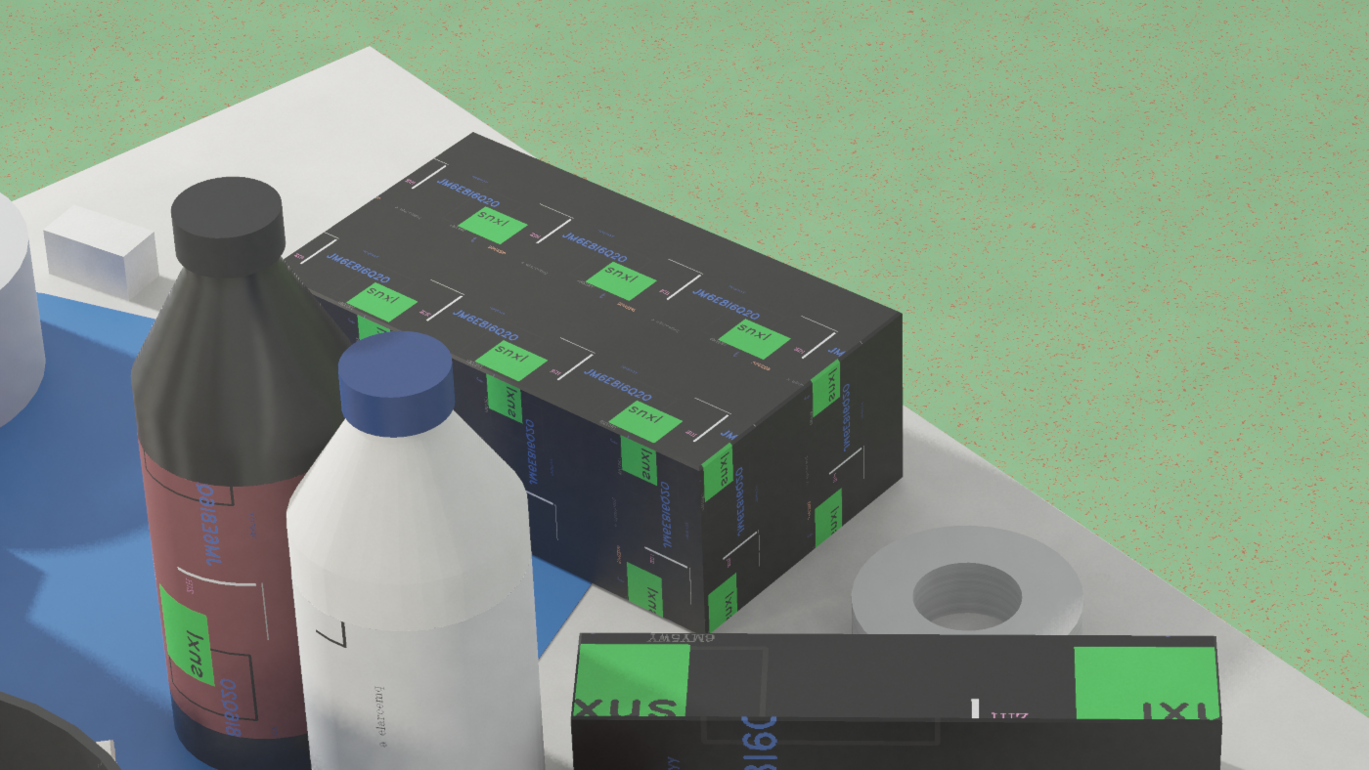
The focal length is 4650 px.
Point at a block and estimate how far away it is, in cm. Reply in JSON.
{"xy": [101, 252], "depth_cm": 152.2}
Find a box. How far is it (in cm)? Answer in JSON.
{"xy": [630, 372], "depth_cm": 137.7}
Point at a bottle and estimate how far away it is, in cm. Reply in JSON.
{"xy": [233, 470], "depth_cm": 126.6}
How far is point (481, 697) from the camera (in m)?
1.253
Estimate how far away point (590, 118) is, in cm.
327.2
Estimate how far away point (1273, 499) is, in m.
2.891
